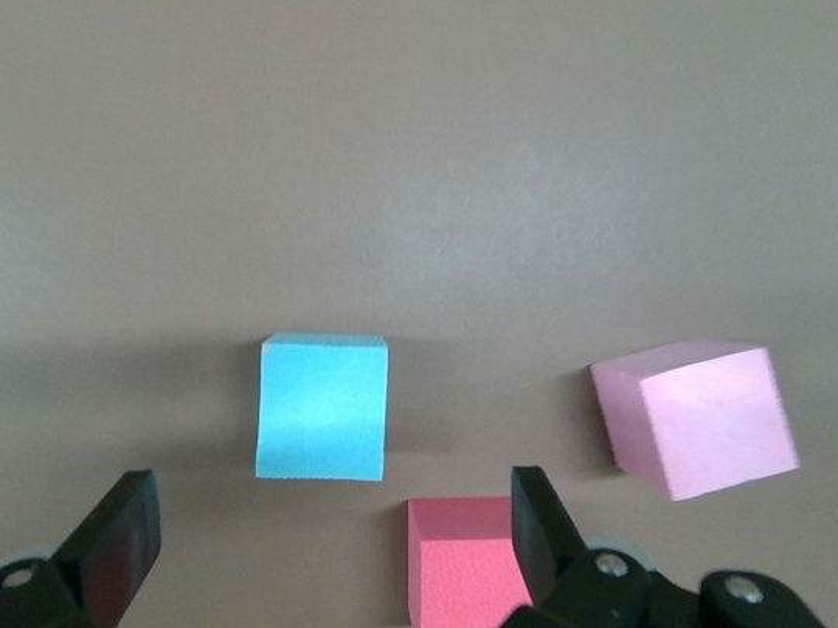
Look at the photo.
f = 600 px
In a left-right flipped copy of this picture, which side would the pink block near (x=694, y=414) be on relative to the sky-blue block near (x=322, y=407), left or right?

left

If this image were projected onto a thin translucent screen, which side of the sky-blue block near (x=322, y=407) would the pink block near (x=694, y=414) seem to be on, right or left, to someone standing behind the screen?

left

